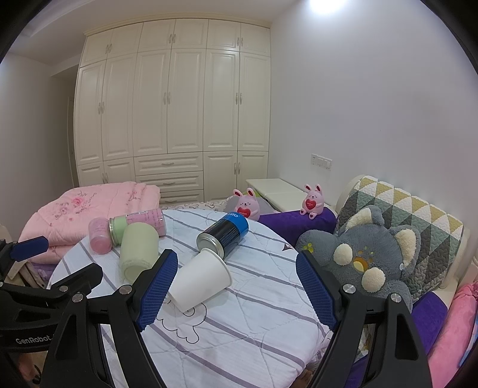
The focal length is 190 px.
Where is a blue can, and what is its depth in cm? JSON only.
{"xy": [221, 237], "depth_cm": 33.1}
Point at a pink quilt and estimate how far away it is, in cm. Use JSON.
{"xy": [128, 197], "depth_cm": 113.2}
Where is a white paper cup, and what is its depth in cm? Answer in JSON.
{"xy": [206, 275], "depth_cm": 23.6}
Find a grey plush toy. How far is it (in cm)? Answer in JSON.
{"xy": [374, 258], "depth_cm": 50.9}
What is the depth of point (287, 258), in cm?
35.2
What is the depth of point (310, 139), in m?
1.390
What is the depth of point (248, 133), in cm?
201.6
